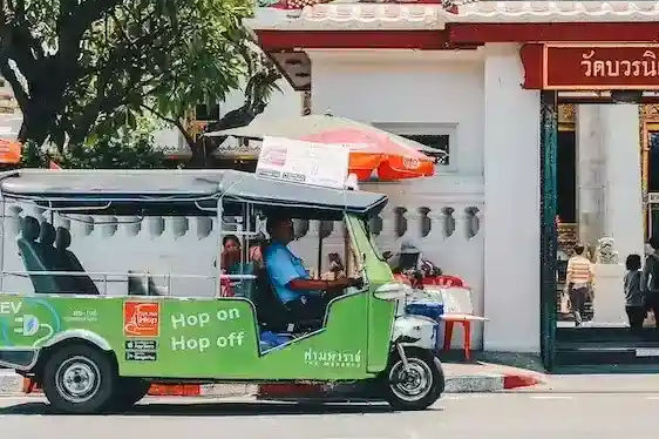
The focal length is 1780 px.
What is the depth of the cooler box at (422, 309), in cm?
1584.4
